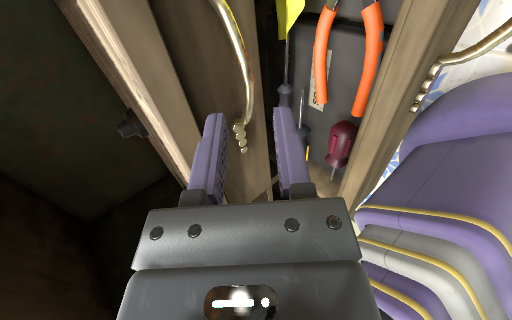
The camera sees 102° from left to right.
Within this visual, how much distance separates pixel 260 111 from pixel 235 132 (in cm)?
3.8

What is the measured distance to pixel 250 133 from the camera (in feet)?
0.76

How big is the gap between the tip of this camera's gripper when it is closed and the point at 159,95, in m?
0.06

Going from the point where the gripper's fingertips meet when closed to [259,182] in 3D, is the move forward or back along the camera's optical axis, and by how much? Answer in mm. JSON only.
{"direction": "forward", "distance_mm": 174}

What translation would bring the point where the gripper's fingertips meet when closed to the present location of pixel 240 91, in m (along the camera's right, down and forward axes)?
(-0.010, -0.038, 0.062)

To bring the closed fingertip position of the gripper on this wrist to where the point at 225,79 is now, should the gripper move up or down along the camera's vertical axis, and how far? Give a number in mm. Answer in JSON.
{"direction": "up", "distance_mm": 43}

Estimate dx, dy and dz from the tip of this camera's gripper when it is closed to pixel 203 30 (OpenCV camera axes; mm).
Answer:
(-32, -64, 13)

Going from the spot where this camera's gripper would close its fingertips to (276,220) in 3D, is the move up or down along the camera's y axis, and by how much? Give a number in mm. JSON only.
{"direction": "down", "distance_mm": 44}

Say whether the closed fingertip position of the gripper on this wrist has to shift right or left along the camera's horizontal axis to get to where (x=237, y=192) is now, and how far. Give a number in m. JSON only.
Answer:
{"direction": "left", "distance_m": 0.021}

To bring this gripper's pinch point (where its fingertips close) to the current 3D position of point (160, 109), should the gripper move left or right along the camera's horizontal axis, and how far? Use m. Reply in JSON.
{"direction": "left", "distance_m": 0.059}

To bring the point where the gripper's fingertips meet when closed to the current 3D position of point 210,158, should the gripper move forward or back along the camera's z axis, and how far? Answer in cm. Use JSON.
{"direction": "back", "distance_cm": 2.8}

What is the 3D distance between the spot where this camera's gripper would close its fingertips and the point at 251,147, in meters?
0.12

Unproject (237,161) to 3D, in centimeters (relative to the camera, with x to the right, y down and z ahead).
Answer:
(-2.2, 0.2, 24.2)

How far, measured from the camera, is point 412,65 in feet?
0.40

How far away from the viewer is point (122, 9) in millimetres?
97

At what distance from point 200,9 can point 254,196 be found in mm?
239

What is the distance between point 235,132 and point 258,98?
0.04 m

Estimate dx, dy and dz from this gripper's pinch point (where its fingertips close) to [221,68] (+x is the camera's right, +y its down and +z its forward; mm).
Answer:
(-24, -48, 37)

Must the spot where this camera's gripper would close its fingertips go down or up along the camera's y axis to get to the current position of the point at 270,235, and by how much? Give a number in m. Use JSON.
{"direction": "down", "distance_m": 0.048}

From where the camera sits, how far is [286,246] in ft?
0.20
